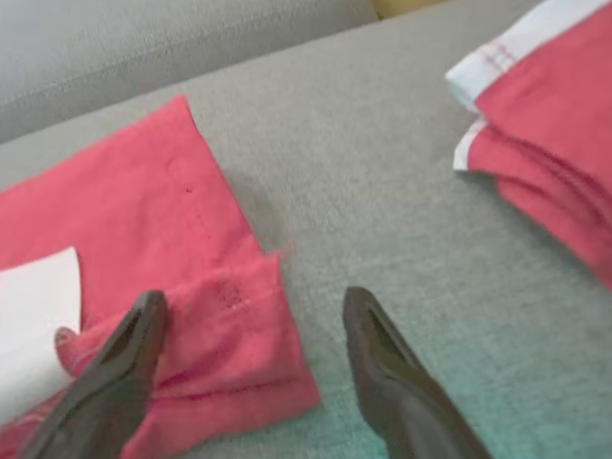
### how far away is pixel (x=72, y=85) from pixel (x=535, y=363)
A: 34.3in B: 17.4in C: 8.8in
B

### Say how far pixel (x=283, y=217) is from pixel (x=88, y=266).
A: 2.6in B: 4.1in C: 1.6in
A

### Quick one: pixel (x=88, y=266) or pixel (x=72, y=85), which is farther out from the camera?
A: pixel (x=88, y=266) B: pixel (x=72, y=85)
B

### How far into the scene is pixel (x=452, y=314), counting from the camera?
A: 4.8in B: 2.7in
A

